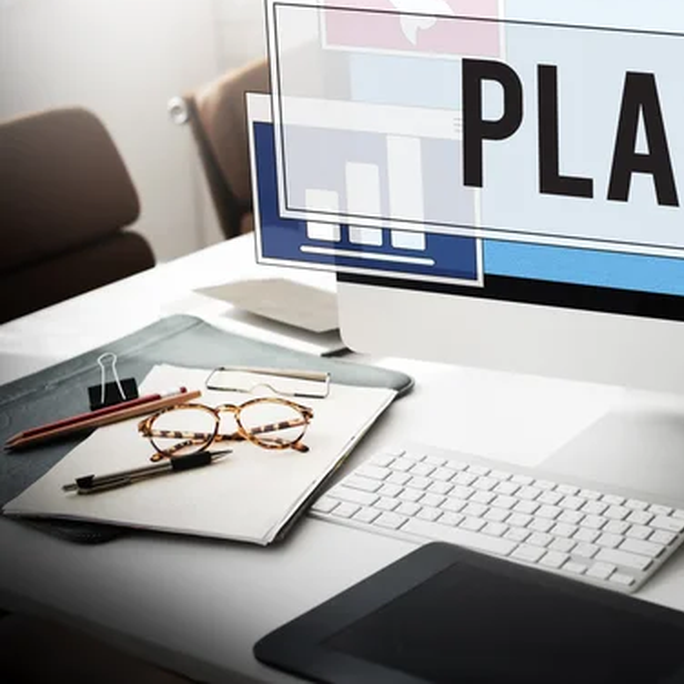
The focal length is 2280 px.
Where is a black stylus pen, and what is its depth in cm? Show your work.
Pixel: (142, 473)
Endpoints: (64, 490), (230, 452)
Size in pixels = sqrt((230 - 64)^2 + (490 - 452)^2) = 170 px
Real size: about 12.7 cm
Distance from the camera = focal length * real size / size in pixels = 2280 * 12.7 / 170 = 170.3 cm
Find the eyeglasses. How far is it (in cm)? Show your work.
Pixel: (248, 426)
Endpoints: (140, 433), (310, 421)
Size in pixels = sqrt((310 - 140)^2 + (433 - 421)^2) = 170 px
Real size: about 13.4 cm
Distance from the camera = focal length * real size / size in pixels = 2280 * 13.4 / 170 = 179.7 cm
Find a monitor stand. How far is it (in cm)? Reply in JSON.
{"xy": [672, 450], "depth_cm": 177.9}
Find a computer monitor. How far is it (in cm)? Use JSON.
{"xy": [657, 301], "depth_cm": 172.0}
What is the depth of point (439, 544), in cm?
164.2
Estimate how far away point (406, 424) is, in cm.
184.4
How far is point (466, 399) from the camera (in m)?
1.90
